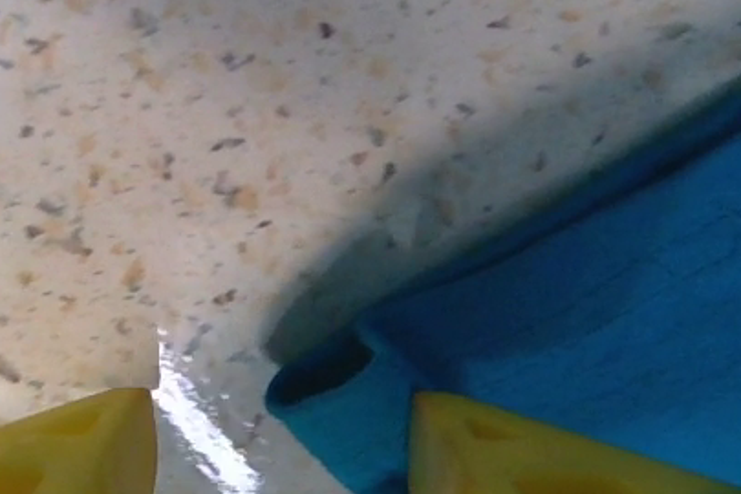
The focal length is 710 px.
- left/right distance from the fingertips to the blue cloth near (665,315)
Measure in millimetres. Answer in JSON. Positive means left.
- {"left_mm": -55}
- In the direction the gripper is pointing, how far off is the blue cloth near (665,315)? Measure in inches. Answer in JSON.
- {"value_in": 0.6}
